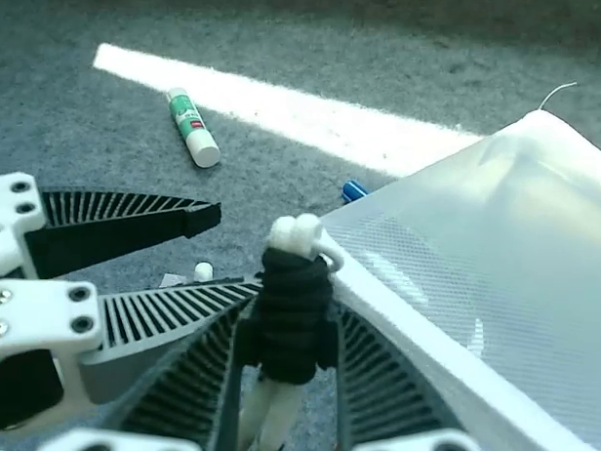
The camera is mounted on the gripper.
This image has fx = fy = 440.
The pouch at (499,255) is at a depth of 250 millimetres.
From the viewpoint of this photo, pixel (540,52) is 333 millimetres away.
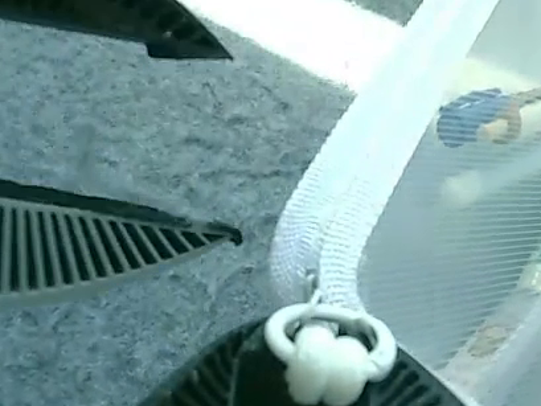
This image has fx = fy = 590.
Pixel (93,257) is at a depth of 123 millimetres.
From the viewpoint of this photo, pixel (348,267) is 120 millimetres away.
